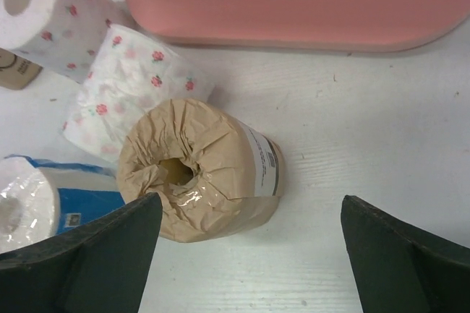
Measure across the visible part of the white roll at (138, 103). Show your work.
Physical span ~ 11.0 cm
Opposite edges: (110, 161), (166, 48)
Span in pixels = sqrt((166 - 110)**2 + (161 - 48)**2) = 126 px
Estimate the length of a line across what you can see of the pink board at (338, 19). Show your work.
Physical span ~ 34.0 cm
Opposite edges: (136, 19), (463, 19)
Span in pixels = 463 - 136 = 327 px
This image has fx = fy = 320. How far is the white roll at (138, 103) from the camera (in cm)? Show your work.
Distance = focal length * physical span / span in pixels = 320 * 11.0 / 126 = 27.9 cm
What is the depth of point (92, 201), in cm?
31.8
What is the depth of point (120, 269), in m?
0.10
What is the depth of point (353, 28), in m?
0.29
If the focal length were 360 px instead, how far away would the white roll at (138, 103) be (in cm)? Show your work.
Distance = focal length * physical span / span in pixels = 360 * 11.0 / 126 = 31.4 cm
